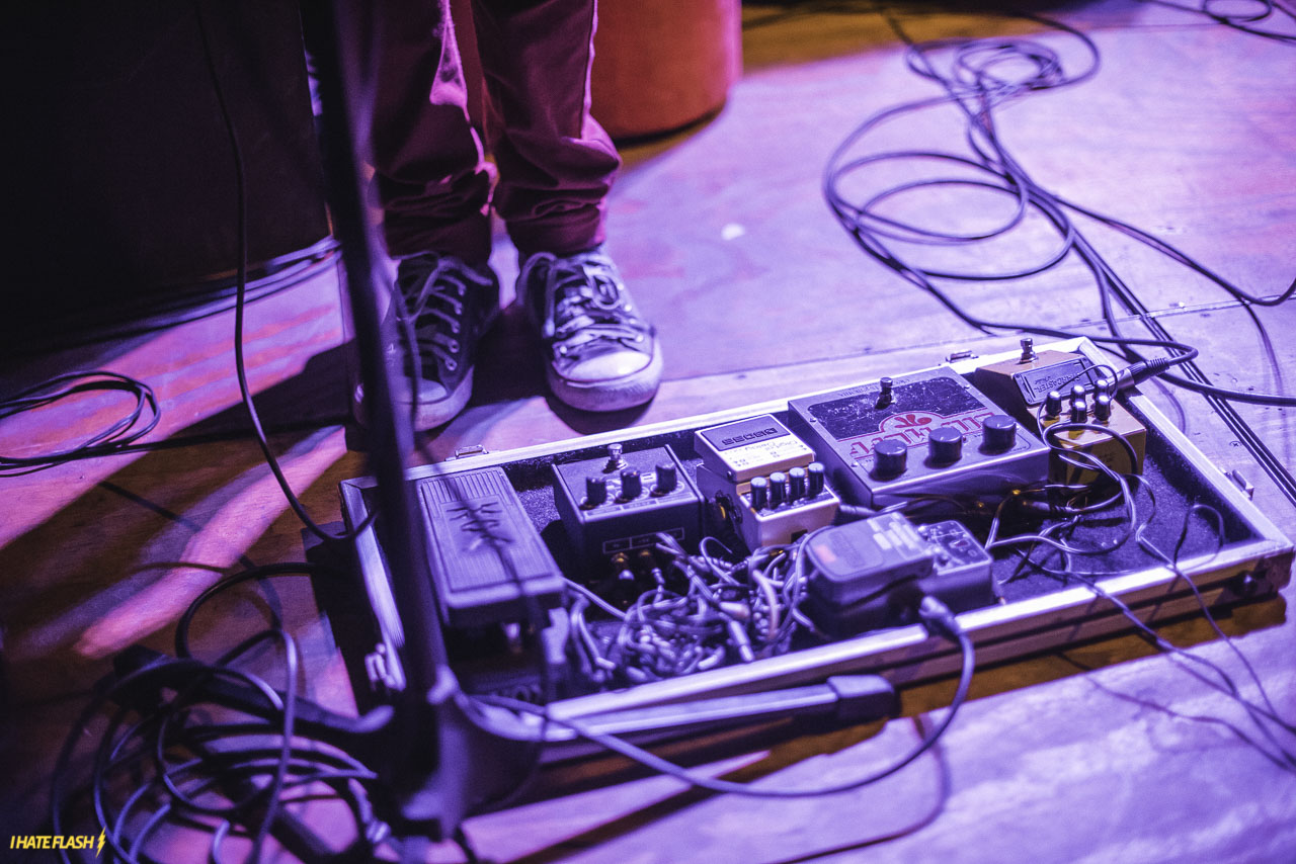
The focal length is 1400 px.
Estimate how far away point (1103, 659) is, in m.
0.949
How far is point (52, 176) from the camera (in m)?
1.326
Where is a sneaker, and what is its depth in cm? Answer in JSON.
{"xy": [442, 331], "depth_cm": 121.9}
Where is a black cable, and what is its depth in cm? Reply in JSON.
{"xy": [669, 768], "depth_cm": 84.7}
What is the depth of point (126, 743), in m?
0.918
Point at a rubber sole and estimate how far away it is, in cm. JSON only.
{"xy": [610, 389], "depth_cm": 119.3}
